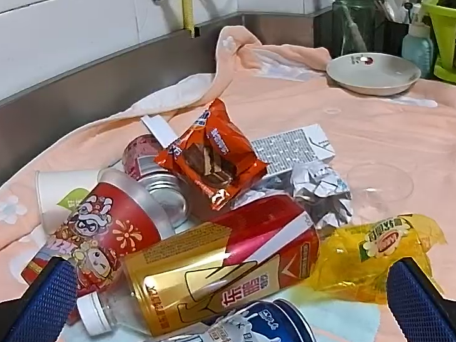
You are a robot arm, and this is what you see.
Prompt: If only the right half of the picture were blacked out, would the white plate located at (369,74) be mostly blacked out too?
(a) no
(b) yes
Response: (b) yes

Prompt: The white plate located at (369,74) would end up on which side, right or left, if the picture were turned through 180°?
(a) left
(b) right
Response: (a) left

